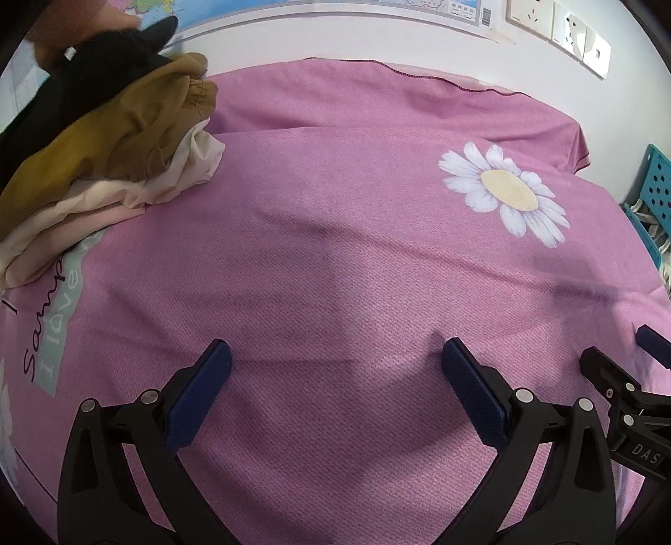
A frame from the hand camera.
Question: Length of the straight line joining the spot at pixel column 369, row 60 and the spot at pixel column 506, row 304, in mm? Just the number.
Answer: 300

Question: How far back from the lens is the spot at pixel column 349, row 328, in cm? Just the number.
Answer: 12.0

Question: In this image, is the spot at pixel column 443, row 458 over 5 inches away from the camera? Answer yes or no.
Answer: no

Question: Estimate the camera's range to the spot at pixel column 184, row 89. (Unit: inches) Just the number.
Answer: 5.4

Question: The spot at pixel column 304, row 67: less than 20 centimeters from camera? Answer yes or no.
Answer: no

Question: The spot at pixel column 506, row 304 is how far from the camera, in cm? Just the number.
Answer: 12.3

